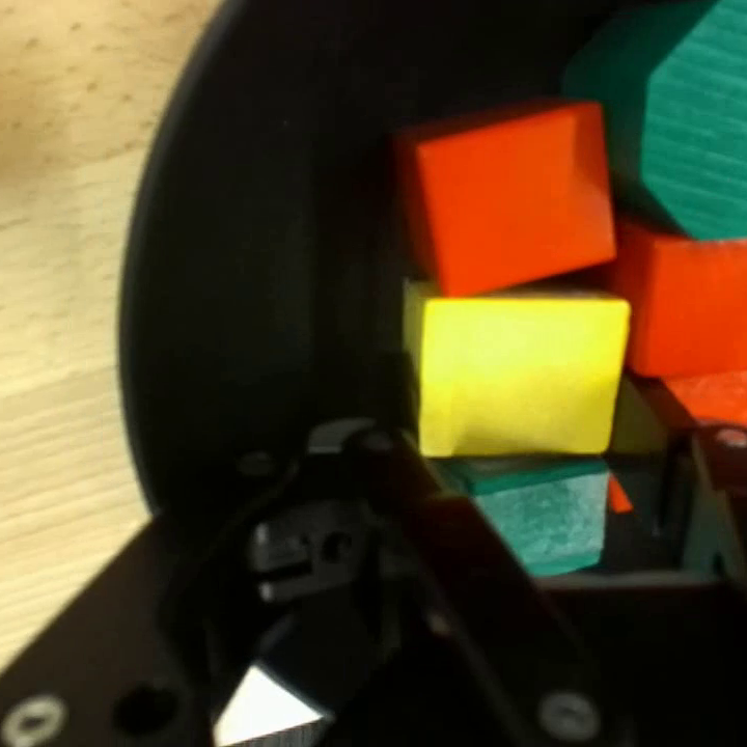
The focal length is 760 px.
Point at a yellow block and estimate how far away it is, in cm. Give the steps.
Pixel: (522, 375)
Opposite edges: (417, 373), (621, 376)
Apparent span = √((621 - 417)² + (376 - 373)²) = 204 px
True span ≈ 3.8 cm
Distance = focal length × true span / apparent span = 760 × 3.8 / 204 = 14.2 cm
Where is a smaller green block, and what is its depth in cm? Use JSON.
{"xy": [547, 523], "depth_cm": 14.3}
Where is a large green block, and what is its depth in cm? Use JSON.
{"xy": [744, 123], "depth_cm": 11.6}
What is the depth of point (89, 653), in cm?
8.0
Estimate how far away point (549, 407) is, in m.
0.141
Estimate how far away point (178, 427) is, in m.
0.118
